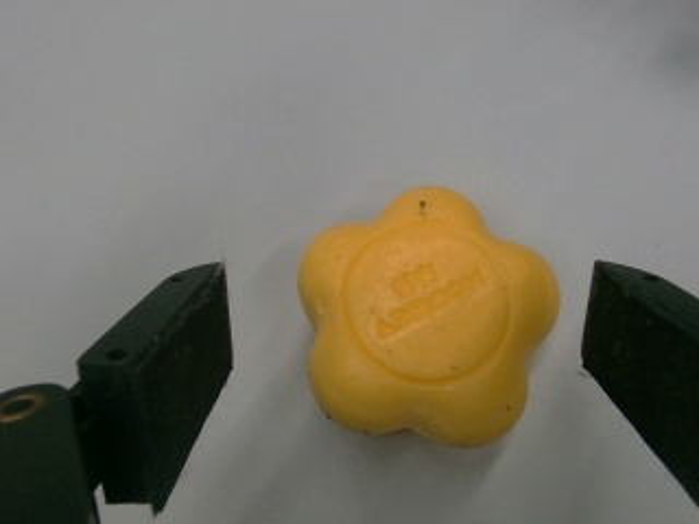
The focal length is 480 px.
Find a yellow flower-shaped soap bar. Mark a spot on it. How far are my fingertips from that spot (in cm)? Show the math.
Where the fingertips would meet: pixel (398, 293), depth: about 11.4 cm
Yellow flower-shaped soap bar: pixel (431, 295), depth: about 10.8 cm
Forward = object depth - fingertip depth = 10.8 - 11.4 = -0.6 cm
Right of the fingertips: about 0.7 cm
Down from the fingertips: about 0.0 cm
Distance = sqrt(forward^2 + right^2 + down^2) = sqrt((-0.6)^2 + 0.7^2 + 0.0^2) = 0.9 cm
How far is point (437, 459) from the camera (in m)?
0.126
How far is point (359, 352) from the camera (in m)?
0.104
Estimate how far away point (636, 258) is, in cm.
14.4
